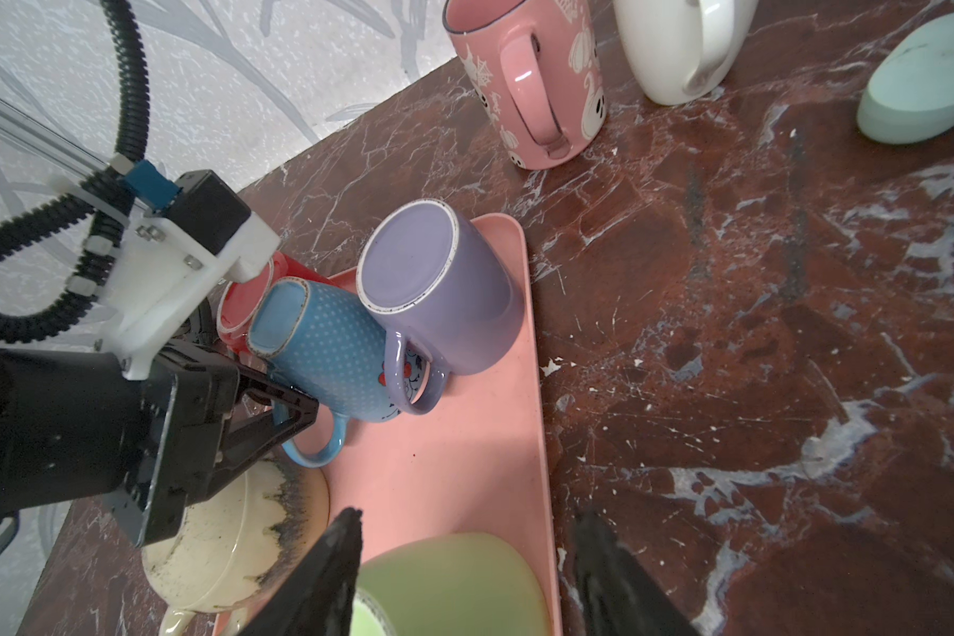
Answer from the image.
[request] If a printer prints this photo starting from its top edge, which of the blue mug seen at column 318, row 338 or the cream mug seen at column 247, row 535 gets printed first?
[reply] The blue mug.
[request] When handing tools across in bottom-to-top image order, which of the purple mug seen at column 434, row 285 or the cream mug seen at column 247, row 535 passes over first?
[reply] The cream mug.
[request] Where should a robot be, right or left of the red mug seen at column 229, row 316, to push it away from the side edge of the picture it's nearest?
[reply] Left.
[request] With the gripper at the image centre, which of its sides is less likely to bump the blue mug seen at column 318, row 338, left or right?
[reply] Right.
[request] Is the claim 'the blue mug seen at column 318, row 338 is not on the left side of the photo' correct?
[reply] No.
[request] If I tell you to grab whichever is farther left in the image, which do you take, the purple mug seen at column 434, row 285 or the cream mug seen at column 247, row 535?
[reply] The cream mug.
